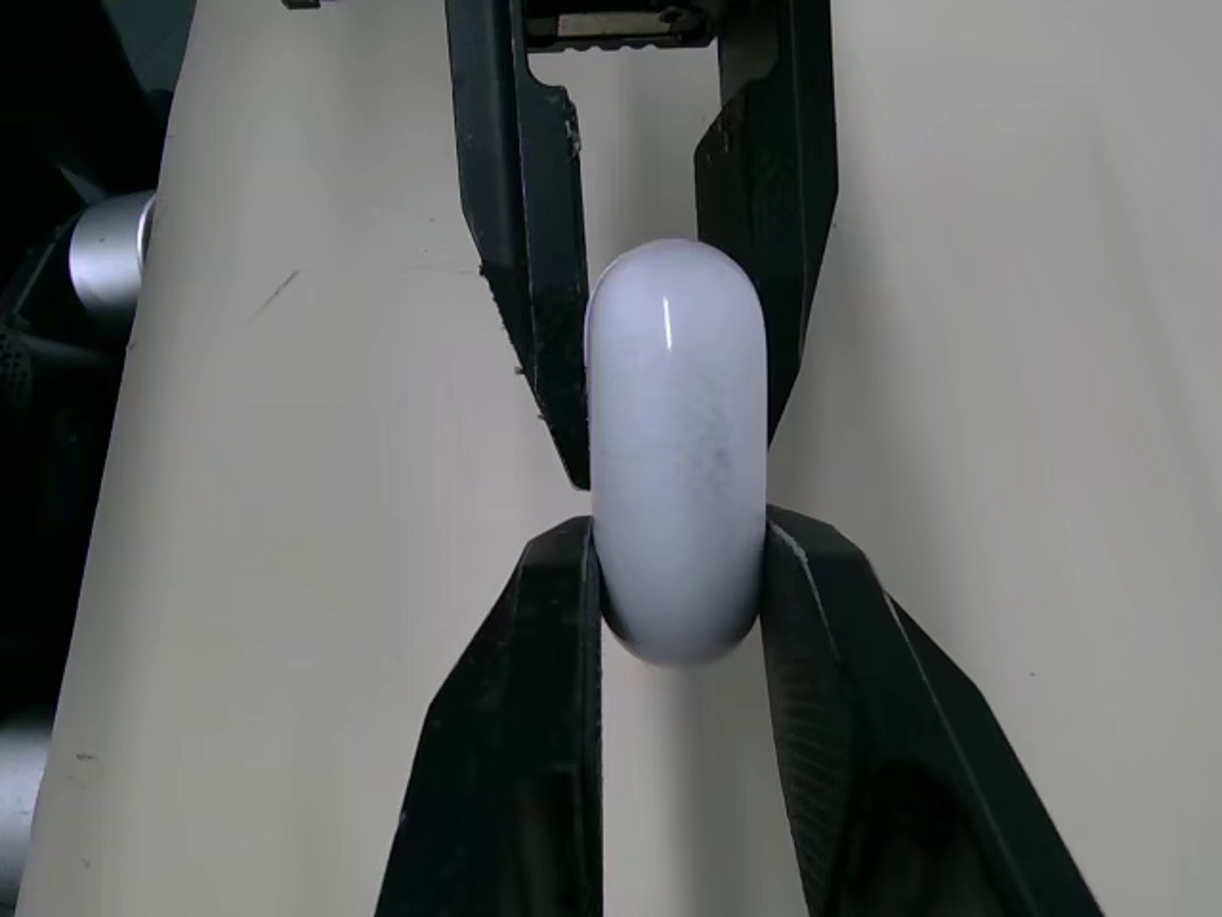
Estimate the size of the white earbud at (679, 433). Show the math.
Actual span ≈ 4.6 cm
Edges: (671, 241), (689, 659)
Span in the image = sqrt((689 - 671)^2 + (659 - 241)^2) = 418 px
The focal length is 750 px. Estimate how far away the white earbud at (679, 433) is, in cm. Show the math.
Depth = focal length * actual span / span in the image = 750 * 4.6 / 418 = 8.3 cm
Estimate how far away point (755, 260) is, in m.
0.098
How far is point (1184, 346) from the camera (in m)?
0.198
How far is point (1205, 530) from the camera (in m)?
0.185
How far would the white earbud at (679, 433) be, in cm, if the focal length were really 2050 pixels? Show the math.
Depth = focal length * actual span / span in the image = 2050 * 4.6 / 418 = 22.6 cm
